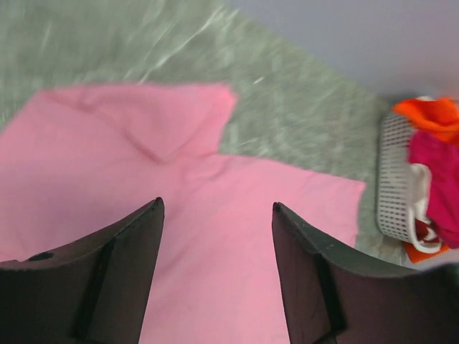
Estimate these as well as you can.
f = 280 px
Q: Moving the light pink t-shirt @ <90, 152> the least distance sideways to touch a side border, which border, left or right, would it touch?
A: left
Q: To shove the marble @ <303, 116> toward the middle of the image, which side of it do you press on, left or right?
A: right
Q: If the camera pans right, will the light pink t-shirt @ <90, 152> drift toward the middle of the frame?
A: no
